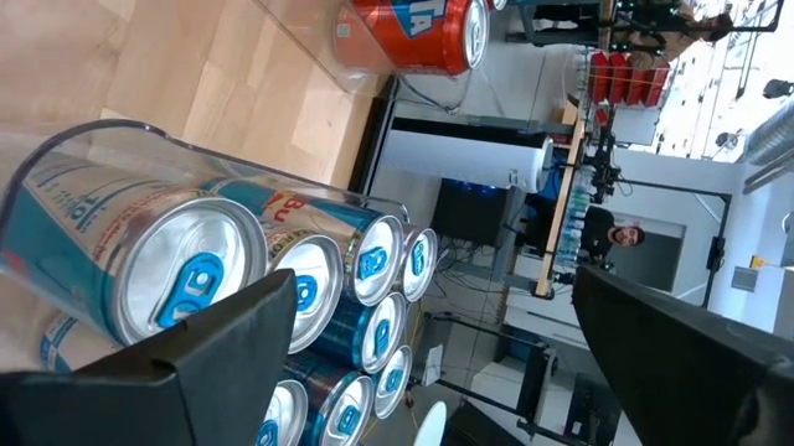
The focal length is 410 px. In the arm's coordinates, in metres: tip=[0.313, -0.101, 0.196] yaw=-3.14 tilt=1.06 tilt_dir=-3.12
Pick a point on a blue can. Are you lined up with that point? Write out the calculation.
Blue can: at (360, 338)
Going straight down, the gripper lands at: (255, 242)
Error right in the image: about 0.073 m
Error up in the image: about -0.088 m
Image right, in the arm's axes = (cos(yaw), sin(yaw)) = (cos(-3.14), sin(-3.14)) = (-1.000, -0.002)
Image up, in the arm's axes = (-sin(yaw), cos(yaw)) = (0.002, -1.000)
Move = error right * image right + error up * image up = 0.073 * (-1.000, -0.002) + (-0.088) * (0.002, -1.000) = (-0.073, 0.088) m
Goal = tip + move = (0.313, -0.101) + (-0.073, 0.088) = (0.240, -0.013) m
Length of the move = sqrt((-0.073)^2 + 0.088^2) = 0.114 m
Lined up (within 0.02 m)? 0.114 >= 0.02, so no
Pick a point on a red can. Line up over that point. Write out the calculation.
Red can: at (428, 31)
Going straight down, the gripper lands at: (255, 242)
Error right in the image: about 0.213 m
Error up in the image: about 0.088 m
Image right, in the arm's axes = (cos(yaw), sin(yaw)) = (cos(-3.14), sin(-3.14)) = (-1.000, -0.002)
Image up, in the arm's axes = (-sin(yaw), cos(yaw)) = (0.002, -1.000)
Move = error right * image right + error up * image up = 0.213 * (-1.000, -0.002) + 0.088 * (0.002, -1.000) = (-0.213, -0.088) m
Goal = tip + move = (0.313, -0.101) + (-0.213, -0.088) = (0.100, -0.189) m
Length of the move = sqrt((-0.213)^2 + (-0.088)^2) = 0.230 m
Already lined up (within 0.02 m)? 0.230 >= 0.02, so no
